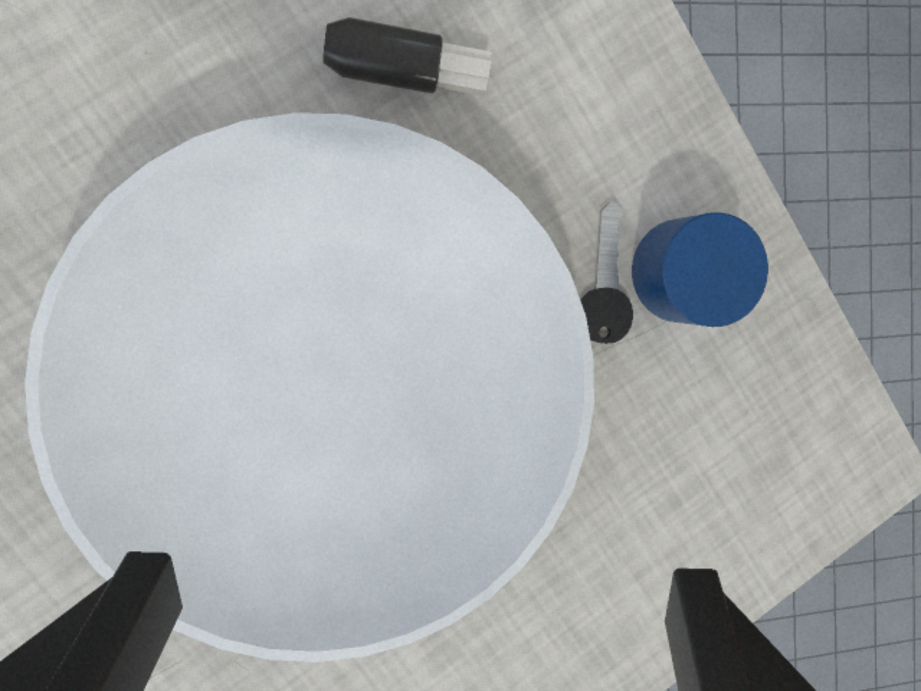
Input: Which would be closer to the fingertips, the bowl located at (x=312, y=385) or the plug located at (x=403, y=58)?
Output: the bowl
Input: Fingertips: closer than 0.3 m to pixel (x=98, y=356)?
Output: yep
Input: my fingertips and pixel (x=101, y=490), less than 0.3 m apart?
Output: yep
Input: How far should the hand move laterally to line up with the cylinder located at (x=701, y=269)?
Output: 0.068 m right
Input: Robot, is the key located at (x=606, y=284) under 0.2 m from your finger tips?
Output: yep
